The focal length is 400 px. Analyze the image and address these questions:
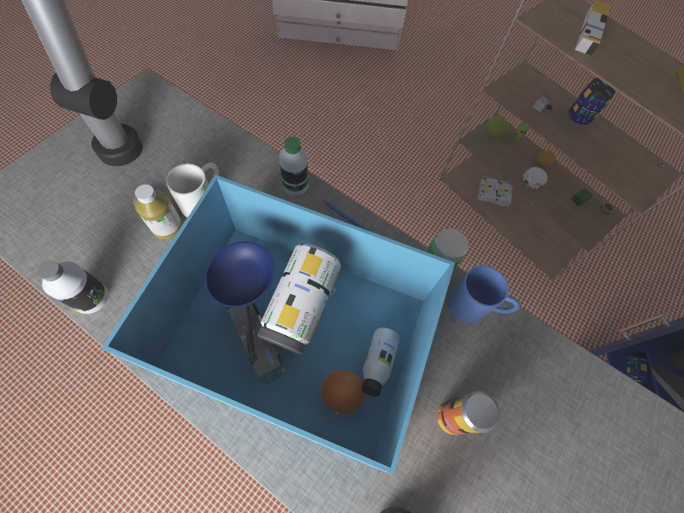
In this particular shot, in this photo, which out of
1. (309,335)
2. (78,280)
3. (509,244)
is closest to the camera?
(309,335)

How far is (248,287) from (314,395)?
0.704 ft

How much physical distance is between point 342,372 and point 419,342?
12.9 centimetres

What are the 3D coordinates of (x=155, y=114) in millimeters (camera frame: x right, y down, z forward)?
(-421, -319, 908)

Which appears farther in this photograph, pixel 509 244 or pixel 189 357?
pixel 509 244

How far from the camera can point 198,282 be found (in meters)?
0.717

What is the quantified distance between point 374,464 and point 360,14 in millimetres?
2072

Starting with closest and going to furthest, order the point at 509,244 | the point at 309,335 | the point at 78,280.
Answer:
1. the point at 309,335
2. the point at 78,280
3. the point at 509,244

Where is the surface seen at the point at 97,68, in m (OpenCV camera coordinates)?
(-1.253, -0.963, 2.066)

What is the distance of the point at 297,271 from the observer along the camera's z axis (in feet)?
1.909

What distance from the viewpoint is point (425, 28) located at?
7.731 feet

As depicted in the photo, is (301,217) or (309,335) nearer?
(309,335)

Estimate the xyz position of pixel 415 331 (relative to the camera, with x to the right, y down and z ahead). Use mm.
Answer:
(129, 132, 711)

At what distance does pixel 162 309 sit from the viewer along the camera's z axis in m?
0.625

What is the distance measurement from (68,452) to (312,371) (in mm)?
1159

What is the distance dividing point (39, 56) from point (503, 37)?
2.538 meters

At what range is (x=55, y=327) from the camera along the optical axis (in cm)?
150.0

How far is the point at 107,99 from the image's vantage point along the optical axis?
0.730 metres

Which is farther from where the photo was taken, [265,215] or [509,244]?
[509,244]

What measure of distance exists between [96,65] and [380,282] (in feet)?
7.049

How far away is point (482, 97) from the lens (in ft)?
7.038

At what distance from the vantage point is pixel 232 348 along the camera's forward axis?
69.4 centimetres

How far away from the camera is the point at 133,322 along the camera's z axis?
56.1 centimetres
